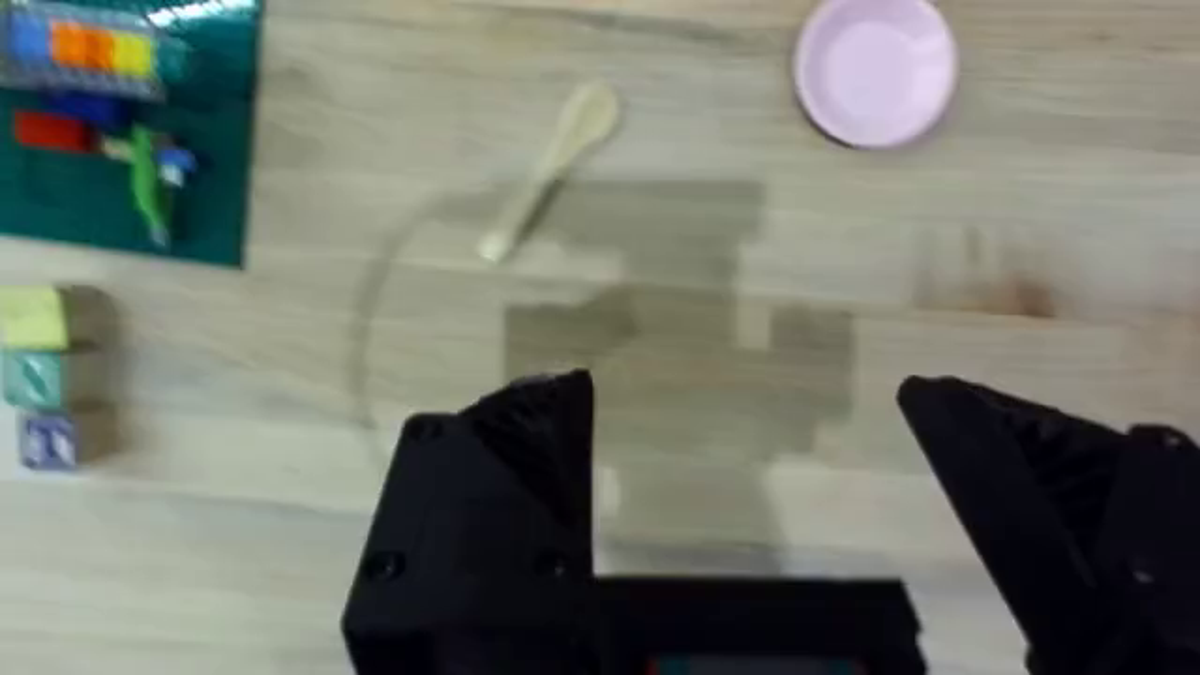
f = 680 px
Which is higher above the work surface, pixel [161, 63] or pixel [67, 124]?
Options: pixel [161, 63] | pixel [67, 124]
pixel [161, 63]
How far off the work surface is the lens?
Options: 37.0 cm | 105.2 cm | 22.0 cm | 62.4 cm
37.0 cm
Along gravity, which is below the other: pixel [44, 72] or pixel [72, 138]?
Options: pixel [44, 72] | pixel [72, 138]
pixel [72, 138]
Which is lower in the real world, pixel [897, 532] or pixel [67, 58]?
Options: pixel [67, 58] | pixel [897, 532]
pixel [897, 532]
